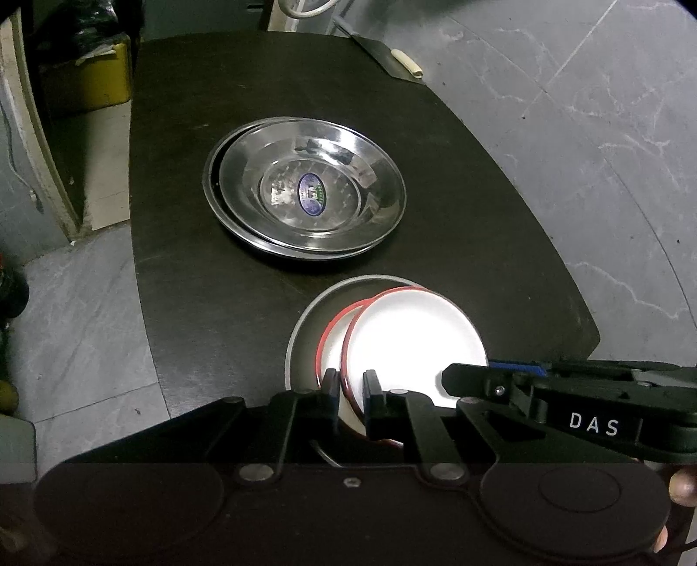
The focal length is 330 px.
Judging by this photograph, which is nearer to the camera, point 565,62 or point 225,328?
point 225,328

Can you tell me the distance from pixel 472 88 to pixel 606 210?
0.928 ft

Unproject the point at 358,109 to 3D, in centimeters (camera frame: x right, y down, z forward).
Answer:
(0.8, -24.6, 37.3)

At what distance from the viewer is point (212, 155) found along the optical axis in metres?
0.229

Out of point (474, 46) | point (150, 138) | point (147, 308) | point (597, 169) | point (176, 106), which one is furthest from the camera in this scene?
point (474, 46)

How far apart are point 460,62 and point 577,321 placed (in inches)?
17.42

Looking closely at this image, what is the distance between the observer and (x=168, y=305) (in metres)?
0.201

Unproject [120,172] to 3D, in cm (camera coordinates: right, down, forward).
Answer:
(-94.5, -51.4, 100.2)

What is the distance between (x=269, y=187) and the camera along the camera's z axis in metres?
0.261

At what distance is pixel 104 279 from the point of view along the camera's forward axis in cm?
84.8

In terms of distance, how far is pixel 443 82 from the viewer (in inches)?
18.16

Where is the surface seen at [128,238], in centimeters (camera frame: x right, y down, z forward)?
(-78.7, -21.1, 93.2)

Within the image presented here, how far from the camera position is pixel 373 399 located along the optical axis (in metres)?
0.113

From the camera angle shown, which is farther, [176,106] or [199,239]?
[176,106]

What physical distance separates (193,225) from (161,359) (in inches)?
4.31

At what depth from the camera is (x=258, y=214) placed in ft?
0.762

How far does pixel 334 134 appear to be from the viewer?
288 mm

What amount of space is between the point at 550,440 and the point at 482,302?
245 mm

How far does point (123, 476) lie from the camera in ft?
0.156

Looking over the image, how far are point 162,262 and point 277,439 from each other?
0.195 meters

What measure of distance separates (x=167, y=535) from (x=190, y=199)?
260 mm

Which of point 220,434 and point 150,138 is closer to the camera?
point 220,434

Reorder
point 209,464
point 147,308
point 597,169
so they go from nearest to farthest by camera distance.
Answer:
point 209,464 < point 147,308 < point 597,169
